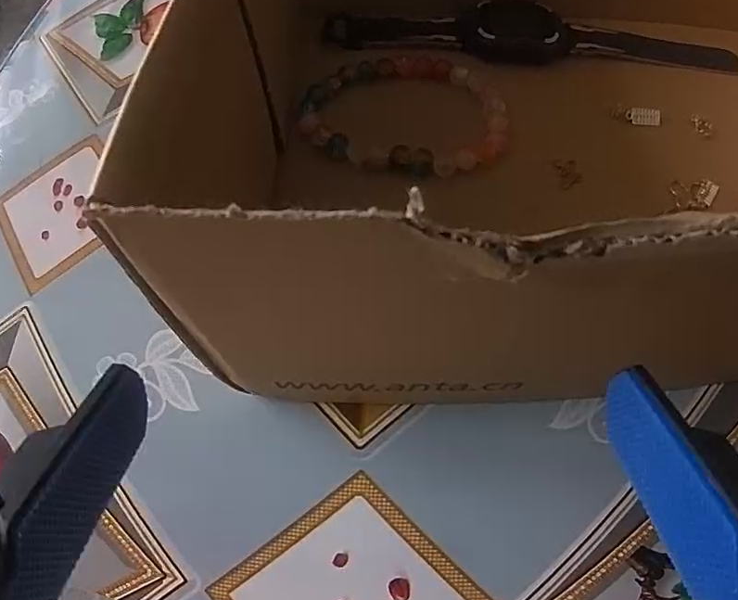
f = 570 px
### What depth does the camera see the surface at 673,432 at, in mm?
Its depth is about 84 mm.

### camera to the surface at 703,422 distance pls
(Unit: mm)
The camera is 182 mm from the surface at 703,422.

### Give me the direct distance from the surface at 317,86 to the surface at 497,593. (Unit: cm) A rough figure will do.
Just about 23 cm.

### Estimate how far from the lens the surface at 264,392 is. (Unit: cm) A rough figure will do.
Estimated at 19 cm.

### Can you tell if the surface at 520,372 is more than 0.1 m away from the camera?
yes

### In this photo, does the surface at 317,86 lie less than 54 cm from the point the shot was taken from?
yes

